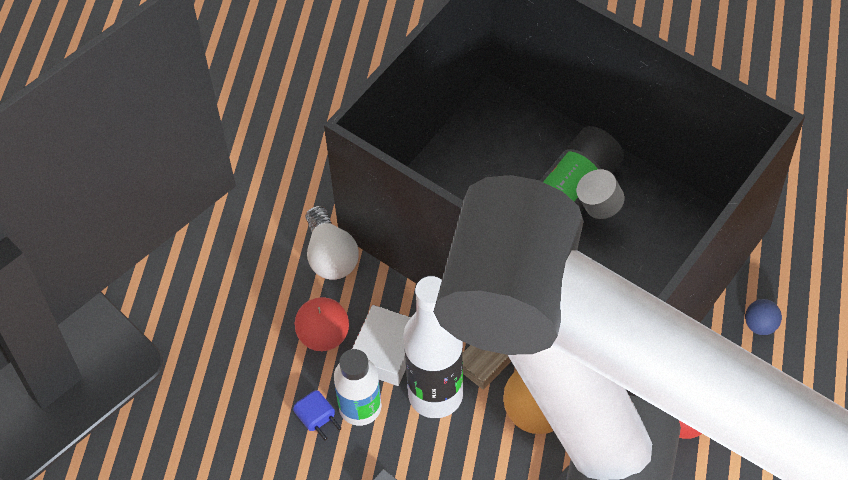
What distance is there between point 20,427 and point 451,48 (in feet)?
2.090

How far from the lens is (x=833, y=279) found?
5.854 ft

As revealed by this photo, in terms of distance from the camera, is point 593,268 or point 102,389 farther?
point 102,389

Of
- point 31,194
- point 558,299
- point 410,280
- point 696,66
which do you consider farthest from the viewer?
point 410,280

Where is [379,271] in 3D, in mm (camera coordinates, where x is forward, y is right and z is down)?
(1805, -51, 36)

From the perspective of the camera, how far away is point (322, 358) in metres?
1.749

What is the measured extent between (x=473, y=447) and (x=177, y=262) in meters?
0.411

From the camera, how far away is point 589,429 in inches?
54.66

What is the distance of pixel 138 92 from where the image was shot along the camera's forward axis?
59.83 inches

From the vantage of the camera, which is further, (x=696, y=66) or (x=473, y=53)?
(x=473, y=53)

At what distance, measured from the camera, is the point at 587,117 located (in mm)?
1879

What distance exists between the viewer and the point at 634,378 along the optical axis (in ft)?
4.062

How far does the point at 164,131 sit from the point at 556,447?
1.743 feet

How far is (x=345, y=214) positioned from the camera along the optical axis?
1777 mm

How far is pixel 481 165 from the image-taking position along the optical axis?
187.3 centimetres

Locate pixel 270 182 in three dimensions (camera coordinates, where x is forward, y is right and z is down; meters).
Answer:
(1.872, -0.182, -0.068)

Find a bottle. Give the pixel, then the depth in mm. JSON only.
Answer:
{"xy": [357, 388], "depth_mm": 1637}

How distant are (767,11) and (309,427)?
79.7 cm
